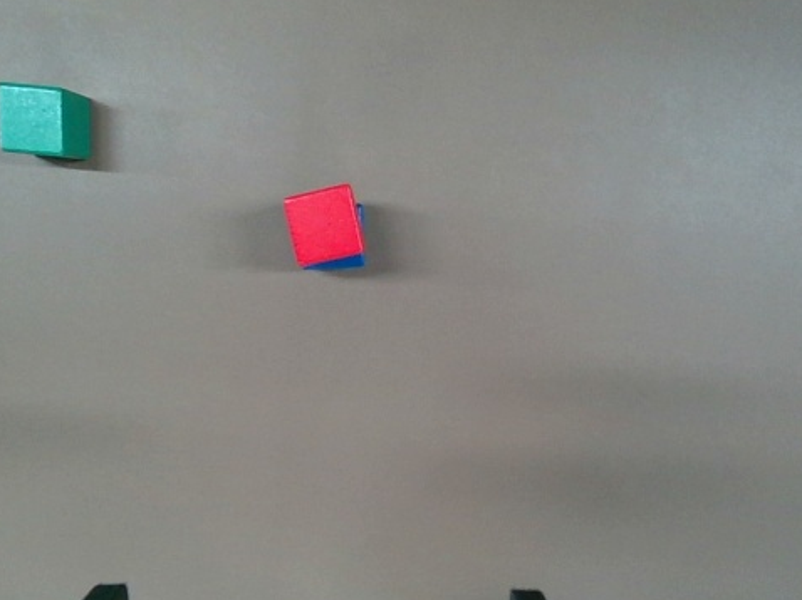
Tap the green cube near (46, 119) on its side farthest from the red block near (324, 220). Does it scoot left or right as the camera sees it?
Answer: Right
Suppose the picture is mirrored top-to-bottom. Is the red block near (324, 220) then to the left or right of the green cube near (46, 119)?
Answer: Right
